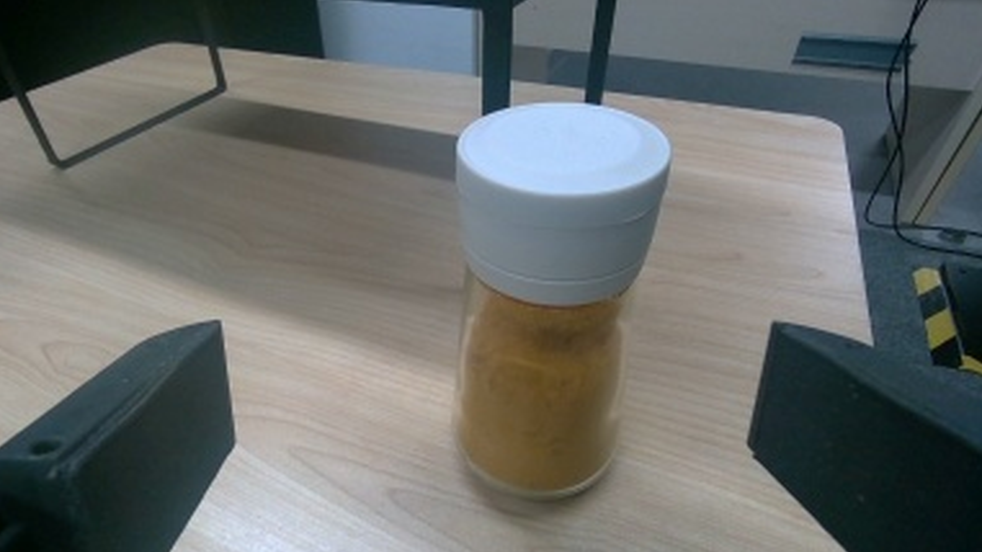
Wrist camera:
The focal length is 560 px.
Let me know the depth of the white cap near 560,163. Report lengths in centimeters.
I'd say 16.9 centimeters.
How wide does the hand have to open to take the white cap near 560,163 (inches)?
2.4 inches, roughly.
